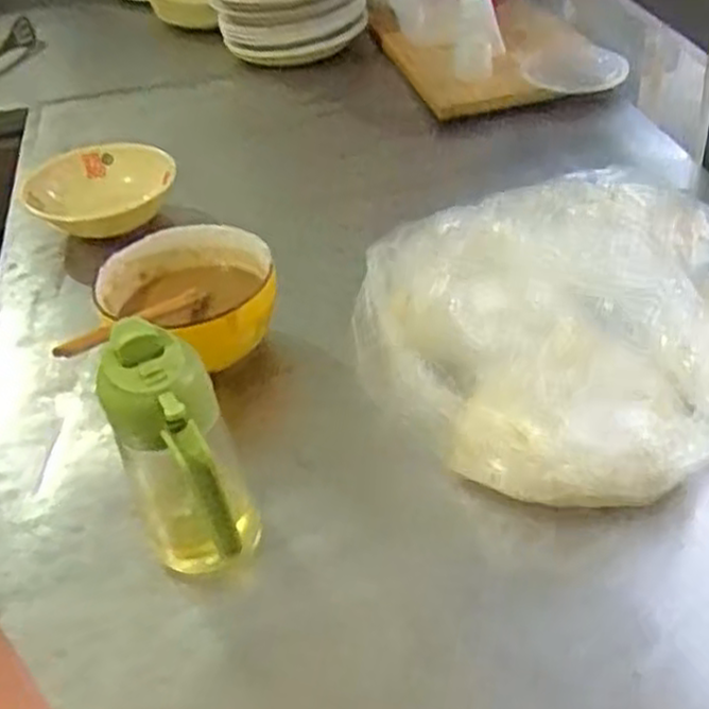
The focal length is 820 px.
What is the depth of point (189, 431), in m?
0.50
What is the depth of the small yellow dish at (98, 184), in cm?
93.0
